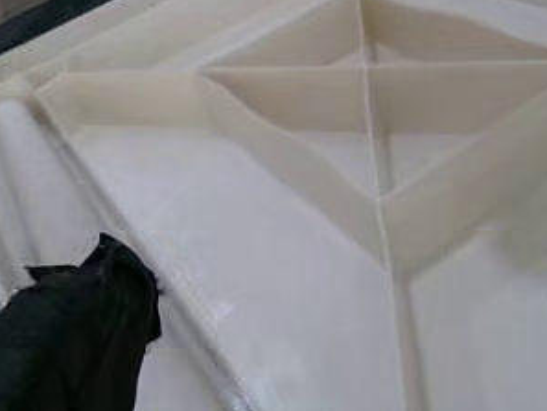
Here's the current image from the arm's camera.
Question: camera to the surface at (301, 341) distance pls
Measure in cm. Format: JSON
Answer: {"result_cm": 24}

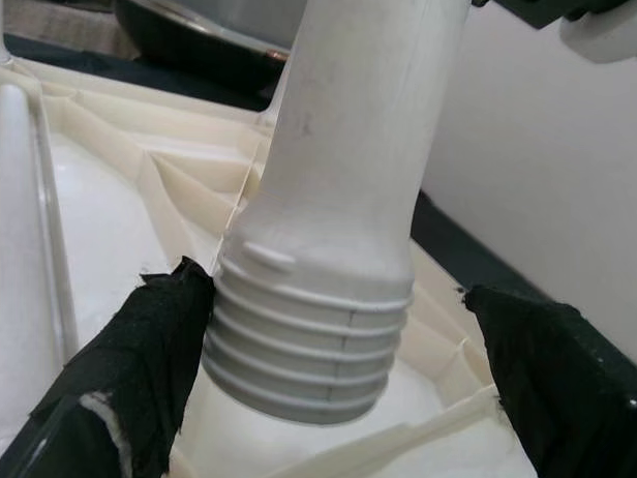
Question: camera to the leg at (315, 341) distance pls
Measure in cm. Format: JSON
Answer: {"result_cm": 9}

